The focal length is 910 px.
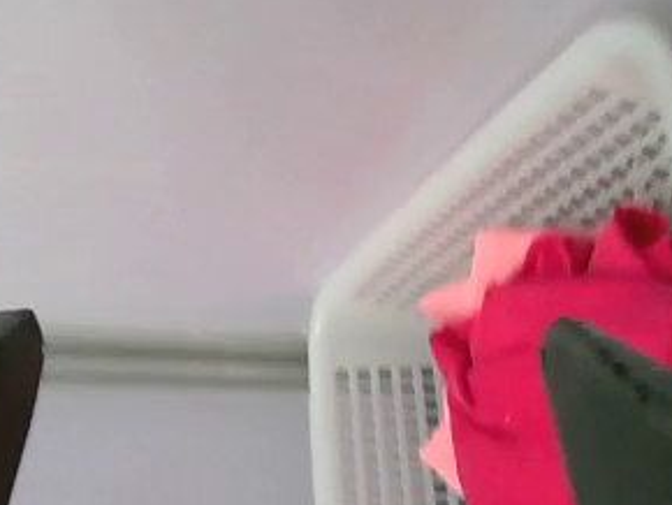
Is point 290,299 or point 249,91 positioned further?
point 290,299

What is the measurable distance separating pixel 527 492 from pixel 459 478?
5.9 cm

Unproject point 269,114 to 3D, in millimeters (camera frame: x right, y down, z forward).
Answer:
(-30, -63, 409)

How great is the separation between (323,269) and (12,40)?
0.267m

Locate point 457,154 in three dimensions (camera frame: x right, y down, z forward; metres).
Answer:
(0.056, -0.046, 0.421)

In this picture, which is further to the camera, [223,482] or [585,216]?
[223,482]

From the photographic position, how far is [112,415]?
0.622 m

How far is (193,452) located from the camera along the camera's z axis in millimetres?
634

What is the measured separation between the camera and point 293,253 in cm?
53.9

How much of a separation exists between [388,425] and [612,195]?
0.228 m

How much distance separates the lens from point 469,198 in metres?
0.437

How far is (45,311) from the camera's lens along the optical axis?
1.894ft

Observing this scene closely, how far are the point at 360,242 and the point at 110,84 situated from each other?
201mm

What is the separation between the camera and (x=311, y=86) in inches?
15.47

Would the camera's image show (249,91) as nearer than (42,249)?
Yes

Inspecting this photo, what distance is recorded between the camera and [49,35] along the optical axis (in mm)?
343

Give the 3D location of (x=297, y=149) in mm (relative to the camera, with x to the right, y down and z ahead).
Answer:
(-19, -50, 436)

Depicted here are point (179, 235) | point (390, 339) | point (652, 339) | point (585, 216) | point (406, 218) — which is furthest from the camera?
point (390, 339)

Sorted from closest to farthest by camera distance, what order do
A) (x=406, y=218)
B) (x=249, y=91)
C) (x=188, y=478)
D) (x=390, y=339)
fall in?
1. (x=249, y=91)
2. (x=406, y=218)
3. (x=390, y=339)
4. (x=188, y=478)

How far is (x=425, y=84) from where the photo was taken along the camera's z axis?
40.2 centimetres

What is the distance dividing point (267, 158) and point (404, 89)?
0.261 feet

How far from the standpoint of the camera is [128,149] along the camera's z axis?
419 millimetres

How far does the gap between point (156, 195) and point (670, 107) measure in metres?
0.260
